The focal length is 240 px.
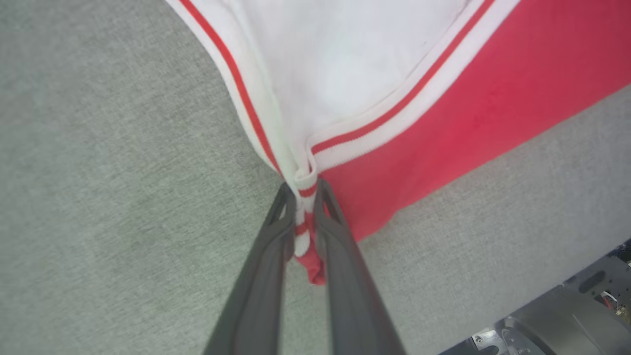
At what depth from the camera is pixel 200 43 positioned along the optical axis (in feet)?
0.354

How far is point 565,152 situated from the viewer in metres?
0.129

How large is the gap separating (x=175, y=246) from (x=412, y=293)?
0.134 metres

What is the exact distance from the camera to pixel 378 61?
0.366ft

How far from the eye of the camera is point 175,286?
123 millimetres

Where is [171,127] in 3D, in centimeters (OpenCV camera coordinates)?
(-6.7, -2.0, 11.2)

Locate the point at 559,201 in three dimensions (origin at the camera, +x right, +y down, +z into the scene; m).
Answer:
(0.144, 0.019, 0.136)

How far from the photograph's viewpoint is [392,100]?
11.4 centimetres

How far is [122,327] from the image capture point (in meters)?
0.126

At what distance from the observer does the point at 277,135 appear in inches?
4.29

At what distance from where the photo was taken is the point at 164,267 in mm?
121

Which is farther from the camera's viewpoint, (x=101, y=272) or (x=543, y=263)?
(x=543, y=263)

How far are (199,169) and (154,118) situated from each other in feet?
0.103

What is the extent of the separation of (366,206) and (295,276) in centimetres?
5.3

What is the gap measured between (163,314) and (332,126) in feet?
0.438

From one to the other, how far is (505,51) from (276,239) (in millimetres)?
136

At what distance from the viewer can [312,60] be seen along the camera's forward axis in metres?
0.110

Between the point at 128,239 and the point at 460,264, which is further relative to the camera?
the point at 460,264

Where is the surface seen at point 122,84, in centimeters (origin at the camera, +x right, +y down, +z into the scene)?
(-9.0, -4.0, 10.9)

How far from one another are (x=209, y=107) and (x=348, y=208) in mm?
82

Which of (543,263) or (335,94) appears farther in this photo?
(543,263)
